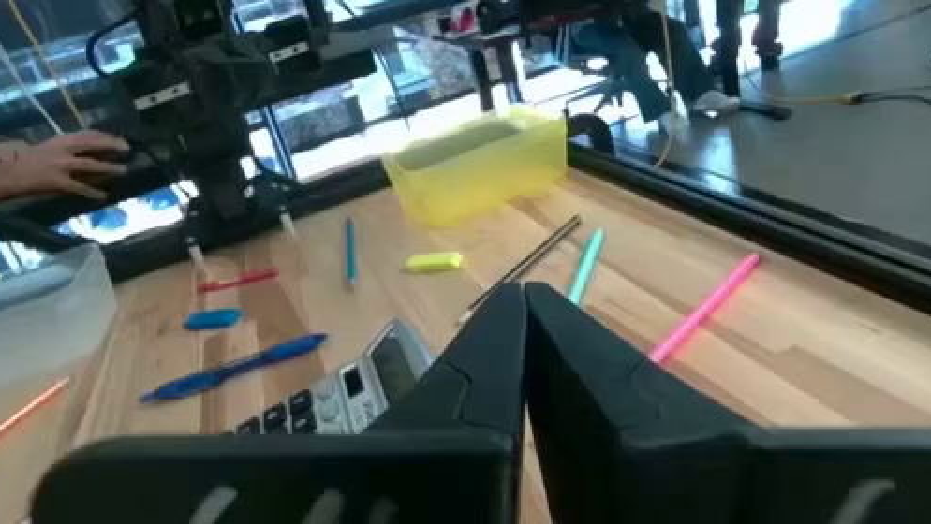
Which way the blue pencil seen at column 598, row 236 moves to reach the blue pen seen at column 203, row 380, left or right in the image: left.
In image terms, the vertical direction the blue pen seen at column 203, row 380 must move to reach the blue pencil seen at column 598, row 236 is up.
